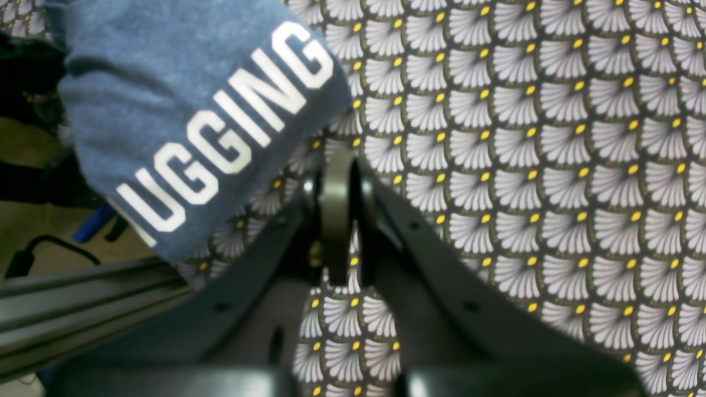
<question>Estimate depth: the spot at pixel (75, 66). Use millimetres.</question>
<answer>Roughly 170 millimetres.</answer>
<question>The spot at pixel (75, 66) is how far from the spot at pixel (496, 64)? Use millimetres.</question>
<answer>Looks like 253 millimetres.</answer>
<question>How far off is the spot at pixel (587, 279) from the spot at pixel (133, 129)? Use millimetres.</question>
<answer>Roughly 282 millimetres in a straight line.</answer>
